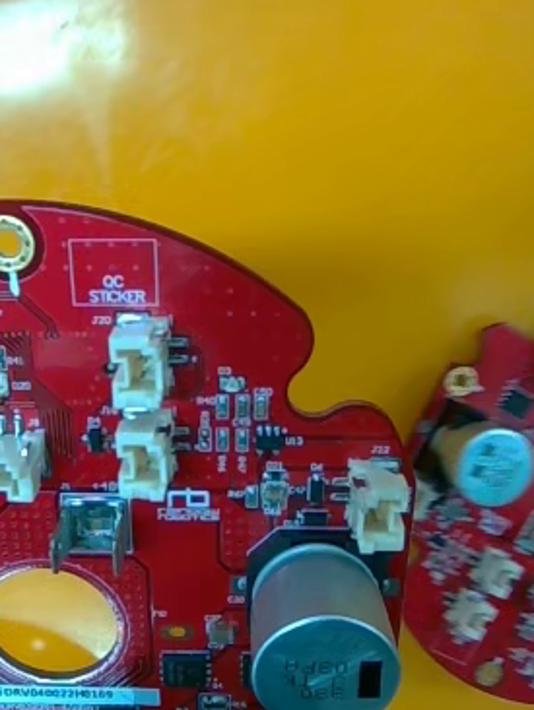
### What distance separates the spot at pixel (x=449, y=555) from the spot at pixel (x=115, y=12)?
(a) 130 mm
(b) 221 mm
(a)

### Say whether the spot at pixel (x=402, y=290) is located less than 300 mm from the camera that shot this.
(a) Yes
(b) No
(a)

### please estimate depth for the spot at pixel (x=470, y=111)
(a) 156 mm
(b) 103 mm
(a)

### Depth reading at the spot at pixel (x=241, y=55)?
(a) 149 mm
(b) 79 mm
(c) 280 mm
(a)

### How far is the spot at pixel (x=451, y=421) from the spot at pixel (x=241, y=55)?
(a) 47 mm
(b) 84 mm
(b)

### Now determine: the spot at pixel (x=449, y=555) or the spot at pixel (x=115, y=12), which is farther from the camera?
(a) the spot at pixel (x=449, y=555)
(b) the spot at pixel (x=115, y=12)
(a)

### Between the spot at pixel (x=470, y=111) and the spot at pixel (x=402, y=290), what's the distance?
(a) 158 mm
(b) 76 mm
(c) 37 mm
(c)

